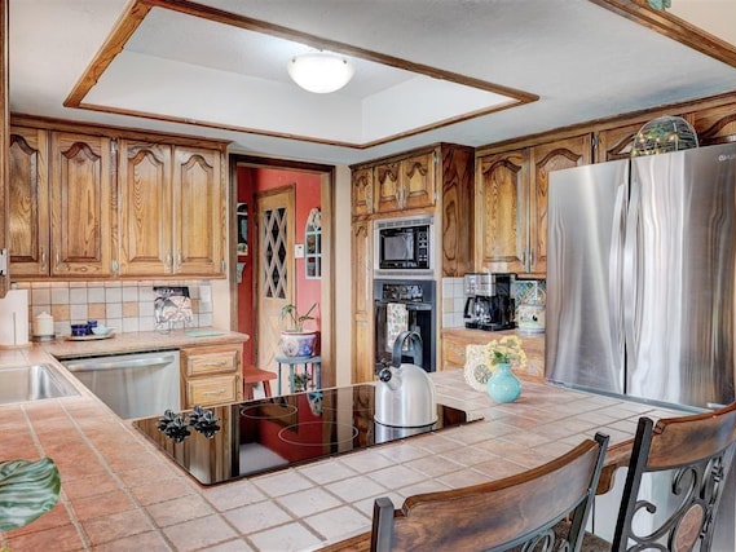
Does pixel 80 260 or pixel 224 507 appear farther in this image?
pixel 80 260

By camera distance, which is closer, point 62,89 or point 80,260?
point 62,89

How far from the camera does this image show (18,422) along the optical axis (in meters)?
1.56

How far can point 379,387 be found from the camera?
5.52 feet

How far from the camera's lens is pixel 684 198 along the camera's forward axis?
7.21 feet

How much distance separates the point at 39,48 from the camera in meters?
2.08

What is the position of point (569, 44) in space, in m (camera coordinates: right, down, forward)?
(0.72, -0.82, 1.98)

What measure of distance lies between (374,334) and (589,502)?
3386mm

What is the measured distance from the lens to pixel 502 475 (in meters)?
1.21

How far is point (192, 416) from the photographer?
5.40 ft

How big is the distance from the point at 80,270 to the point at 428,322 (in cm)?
221

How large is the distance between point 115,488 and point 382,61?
169cm

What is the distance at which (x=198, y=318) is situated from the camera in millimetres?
3929

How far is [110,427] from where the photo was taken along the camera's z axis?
1513 mm

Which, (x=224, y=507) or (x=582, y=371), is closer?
(x=224, y=507)

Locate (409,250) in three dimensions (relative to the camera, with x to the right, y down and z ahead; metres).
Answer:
(0.29, -0.18, 3.96)

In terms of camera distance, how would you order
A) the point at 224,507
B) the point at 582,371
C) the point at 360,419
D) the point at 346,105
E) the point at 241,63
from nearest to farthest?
1. the point at 224,507
2. the point at 360,419
3. the point at 582,371
4. the point at 241,63
5. the point at 346,105

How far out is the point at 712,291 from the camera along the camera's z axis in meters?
2.10

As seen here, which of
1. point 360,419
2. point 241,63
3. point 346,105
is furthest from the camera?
point 346,105

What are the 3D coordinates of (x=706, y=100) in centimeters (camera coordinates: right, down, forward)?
(157, -82, 258)

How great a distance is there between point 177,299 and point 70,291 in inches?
25.5

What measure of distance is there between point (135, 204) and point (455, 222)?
80.8 inches

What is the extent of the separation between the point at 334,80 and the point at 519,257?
65.1 inches
